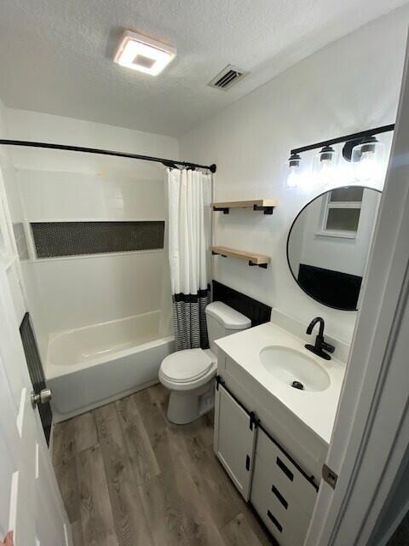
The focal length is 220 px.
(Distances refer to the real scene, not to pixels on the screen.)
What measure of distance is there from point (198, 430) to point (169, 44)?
7.87 feet

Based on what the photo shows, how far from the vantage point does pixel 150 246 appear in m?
2.66

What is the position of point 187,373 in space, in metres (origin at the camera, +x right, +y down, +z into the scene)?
(-0.12, 0.74, 1.65)

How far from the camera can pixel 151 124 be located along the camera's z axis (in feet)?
6.86

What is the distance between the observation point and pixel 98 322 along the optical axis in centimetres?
253

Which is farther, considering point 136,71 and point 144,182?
point 144,182

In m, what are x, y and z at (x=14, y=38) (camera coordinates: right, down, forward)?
(-0.90, -1.11, 1.06)

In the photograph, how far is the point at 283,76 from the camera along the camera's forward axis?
1315 millimetres

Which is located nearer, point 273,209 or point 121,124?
point 273,209

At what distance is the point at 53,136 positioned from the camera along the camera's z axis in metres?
1.97

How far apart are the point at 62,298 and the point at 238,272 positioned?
1.80 meters

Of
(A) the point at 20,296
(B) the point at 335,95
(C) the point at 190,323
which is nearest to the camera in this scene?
(B) the point at 335,95

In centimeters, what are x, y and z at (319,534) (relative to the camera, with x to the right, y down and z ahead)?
(33, 75, 64)

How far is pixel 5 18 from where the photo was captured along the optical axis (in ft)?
3.10

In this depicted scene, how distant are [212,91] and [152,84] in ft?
1.30

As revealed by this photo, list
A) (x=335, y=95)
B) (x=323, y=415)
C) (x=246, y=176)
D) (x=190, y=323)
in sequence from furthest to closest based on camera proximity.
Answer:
(x=190, y=323), (x=246, y=176), (x=335, y=95), (x=323, y=415)

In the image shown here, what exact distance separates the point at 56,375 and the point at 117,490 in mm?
858

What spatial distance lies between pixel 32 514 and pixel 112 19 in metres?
1.76

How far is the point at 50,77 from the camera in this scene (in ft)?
4.49

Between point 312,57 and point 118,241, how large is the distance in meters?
2.15

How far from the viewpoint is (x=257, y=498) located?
1.19 m

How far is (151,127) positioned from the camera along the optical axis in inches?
85.9

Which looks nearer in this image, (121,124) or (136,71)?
(136,71)
